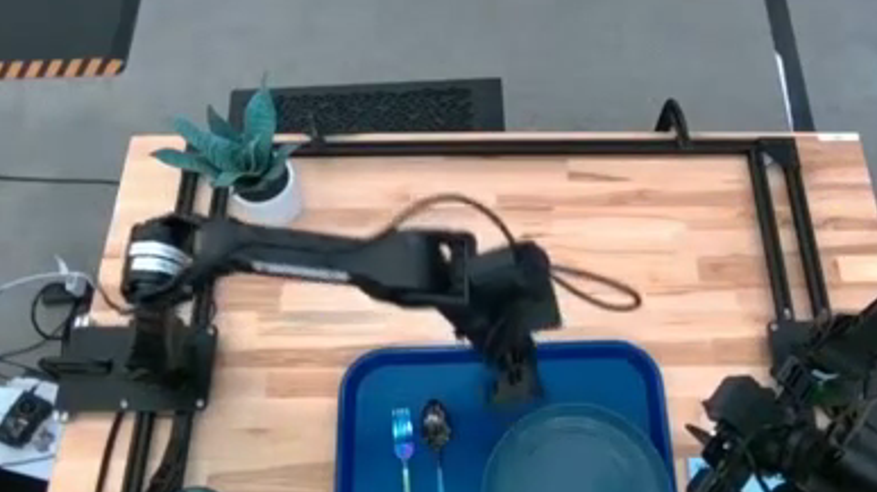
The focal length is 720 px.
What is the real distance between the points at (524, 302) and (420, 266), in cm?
14.8
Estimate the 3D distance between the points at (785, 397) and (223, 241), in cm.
57.0
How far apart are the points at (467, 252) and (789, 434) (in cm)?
35.2
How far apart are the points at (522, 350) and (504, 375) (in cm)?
11.9
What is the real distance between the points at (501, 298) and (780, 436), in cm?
29.4
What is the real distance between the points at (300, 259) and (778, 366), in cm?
48.5
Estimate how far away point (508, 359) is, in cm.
81.3
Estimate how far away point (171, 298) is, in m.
0.682
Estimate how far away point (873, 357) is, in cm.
86.5
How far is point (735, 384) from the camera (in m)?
0.674
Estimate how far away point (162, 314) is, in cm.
78.1
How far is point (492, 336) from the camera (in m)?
0.801
